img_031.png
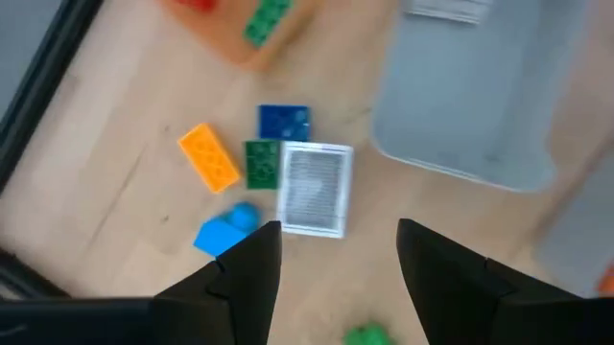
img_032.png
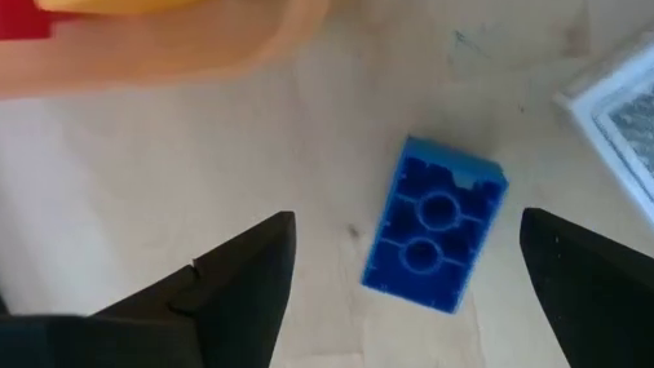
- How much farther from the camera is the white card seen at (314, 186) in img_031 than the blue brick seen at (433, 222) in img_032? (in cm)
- 17.1 centimeters
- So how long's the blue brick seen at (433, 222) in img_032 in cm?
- about 5.1 centimeters
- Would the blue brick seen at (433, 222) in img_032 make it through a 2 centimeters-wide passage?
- no
